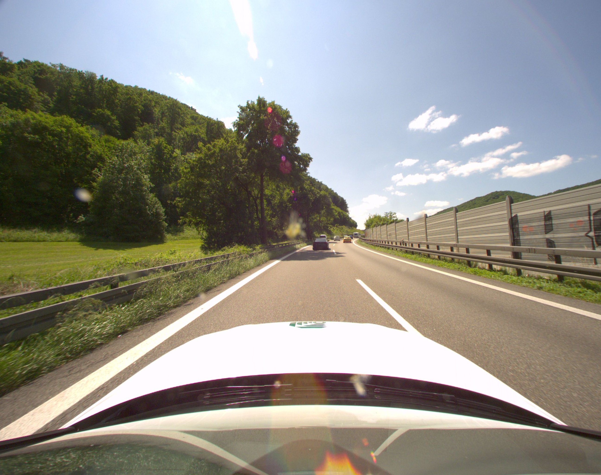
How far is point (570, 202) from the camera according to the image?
7.67 metres

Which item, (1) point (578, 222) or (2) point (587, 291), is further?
(1) point (578, 222)

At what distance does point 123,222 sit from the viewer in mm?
34487

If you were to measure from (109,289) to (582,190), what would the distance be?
1346 centimetres

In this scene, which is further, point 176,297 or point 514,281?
point 514,281

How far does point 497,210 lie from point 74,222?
189ft

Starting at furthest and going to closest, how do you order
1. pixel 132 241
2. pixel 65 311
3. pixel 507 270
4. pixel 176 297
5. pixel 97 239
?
pixel 132 241 → pixel 97 239 → pixel 507 270 → pixel 176 297 → pixel 65 311

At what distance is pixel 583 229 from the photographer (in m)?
7.38

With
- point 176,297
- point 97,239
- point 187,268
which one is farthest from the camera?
point 97,239

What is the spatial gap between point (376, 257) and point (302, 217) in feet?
166

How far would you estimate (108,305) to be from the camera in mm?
3535

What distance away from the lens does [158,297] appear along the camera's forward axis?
15.5 feet

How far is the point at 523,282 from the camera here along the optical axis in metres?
6.98

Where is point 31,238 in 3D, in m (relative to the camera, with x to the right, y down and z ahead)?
(-33.27, 0.29, 27.39)

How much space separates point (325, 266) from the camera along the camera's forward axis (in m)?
11.5

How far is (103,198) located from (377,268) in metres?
40.9

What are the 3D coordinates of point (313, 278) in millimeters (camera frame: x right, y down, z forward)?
(327, 1521, 8135)

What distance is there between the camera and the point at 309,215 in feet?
219

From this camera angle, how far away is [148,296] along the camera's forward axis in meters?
4.54

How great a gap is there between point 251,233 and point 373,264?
16.2m

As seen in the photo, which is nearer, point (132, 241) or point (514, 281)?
point (514, 281)

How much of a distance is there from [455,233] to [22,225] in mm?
55798

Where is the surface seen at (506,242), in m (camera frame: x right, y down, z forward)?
(9.27, 0.26, 10.33)
